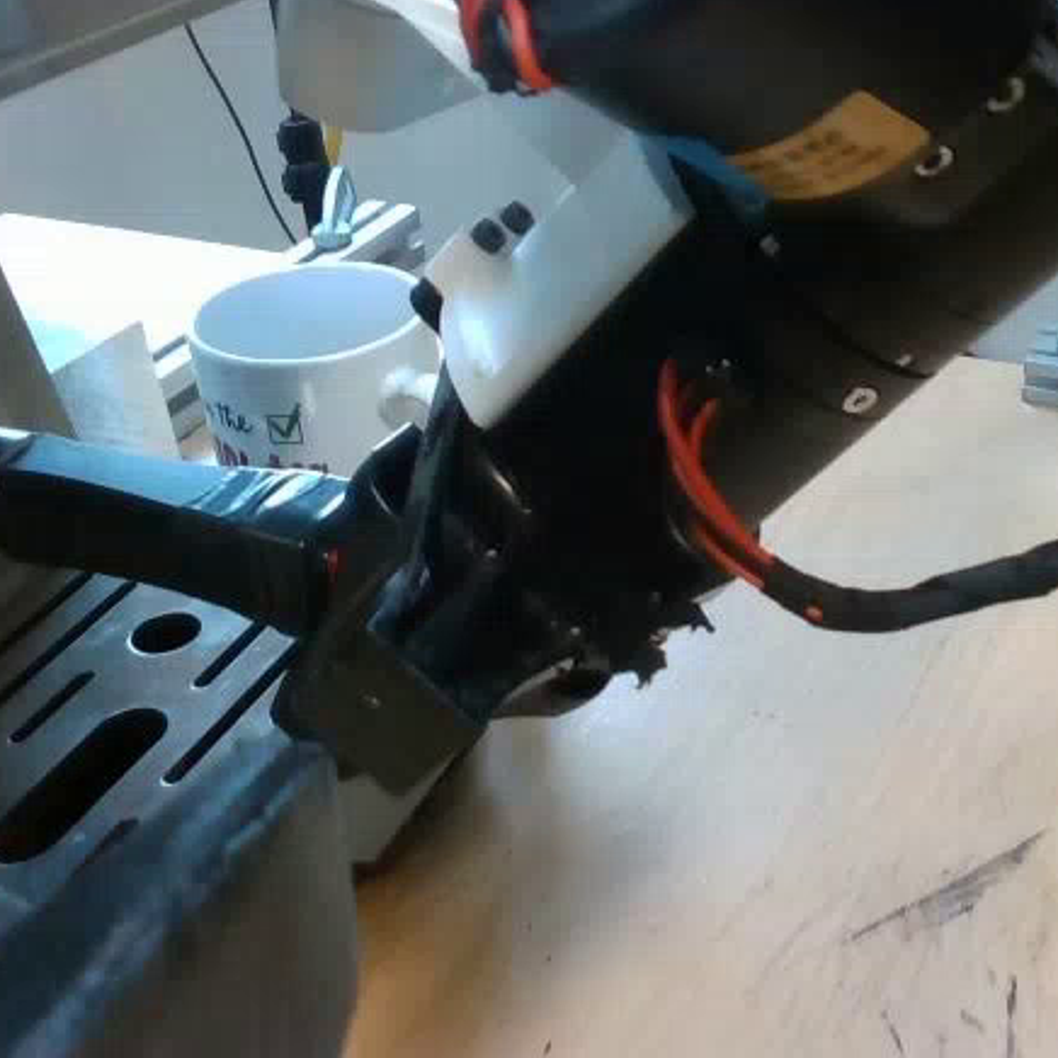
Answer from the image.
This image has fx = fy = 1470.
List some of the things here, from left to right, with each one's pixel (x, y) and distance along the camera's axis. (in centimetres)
white mug: [314, 365], 47.0 cm
metal clamp: [340, 200], 71.6 cm

